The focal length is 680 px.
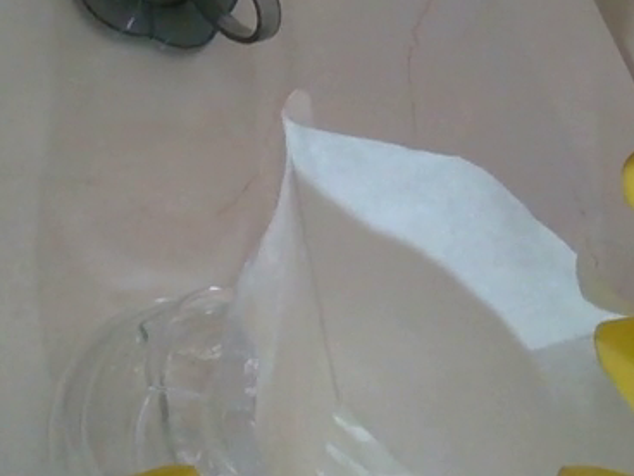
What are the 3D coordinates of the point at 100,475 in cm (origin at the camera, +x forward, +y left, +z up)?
(28.4, 8.9, -9.8)

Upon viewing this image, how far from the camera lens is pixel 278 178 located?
0.375 m

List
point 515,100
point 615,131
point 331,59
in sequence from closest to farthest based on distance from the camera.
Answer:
point 331,59
point 515,100
point 615,131

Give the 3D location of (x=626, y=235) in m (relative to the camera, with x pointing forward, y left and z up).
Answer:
(0.554, -0.262, 0.002)

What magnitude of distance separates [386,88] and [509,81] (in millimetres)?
134

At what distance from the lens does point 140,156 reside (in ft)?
1.095

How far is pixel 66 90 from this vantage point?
0.323 meters

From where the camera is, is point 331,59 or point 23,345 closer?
point 23,345

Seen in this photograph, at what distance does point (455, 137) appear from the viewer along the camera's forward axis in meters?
0.467

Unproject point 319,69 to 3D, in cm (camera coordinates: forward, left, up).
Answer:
(41.4, -0.2, 10.2)

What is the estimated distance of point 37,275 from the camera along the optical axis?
293mm

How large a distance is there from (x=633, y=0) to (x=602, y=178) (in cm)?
22.9

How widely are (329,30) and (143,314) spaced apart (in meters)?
0.219

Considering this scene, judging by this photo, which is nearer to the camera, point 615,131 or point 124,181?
point 124,181

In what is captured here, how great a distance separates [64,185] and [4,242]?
0.121 ft

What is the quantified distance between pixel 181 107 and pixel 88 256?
0.094 m

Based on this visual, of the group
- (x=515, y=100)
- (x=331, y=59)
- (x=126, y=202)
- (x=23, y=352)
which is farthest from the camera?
(x=515, y=100)

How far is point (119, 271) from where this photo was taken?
1.026 ft

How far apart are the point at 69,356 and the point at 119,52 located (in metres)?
0.151

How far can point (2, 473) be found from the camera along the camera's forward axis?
0.870 feet

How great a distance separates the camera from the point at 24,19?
12.69 inches

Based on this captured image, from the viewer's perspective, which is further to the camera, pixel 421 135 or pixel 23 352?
pixel 421 135

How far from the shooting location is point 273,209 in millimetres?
368
